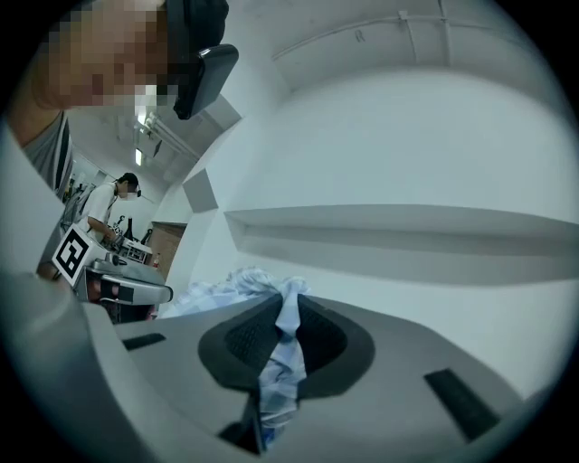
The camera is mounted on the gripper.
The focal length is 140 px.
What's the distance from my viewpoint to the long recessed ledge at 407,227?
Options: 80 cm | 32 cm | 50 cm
32 cm
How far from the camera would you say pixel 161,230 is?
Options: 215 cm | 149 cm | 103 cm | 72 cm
215 cm
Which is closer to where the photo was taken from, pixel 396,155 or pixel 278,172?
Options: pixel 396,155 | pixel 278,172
pixel 396,155
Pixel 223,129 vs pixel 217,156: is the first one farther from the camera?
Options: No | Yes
Yes
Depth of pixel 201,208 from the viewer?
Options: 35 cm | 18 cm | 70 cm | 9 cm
70 cm
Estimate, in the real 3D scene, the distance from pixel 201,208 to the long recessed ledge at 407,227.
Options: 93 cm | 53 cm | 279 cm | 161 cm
93 cm
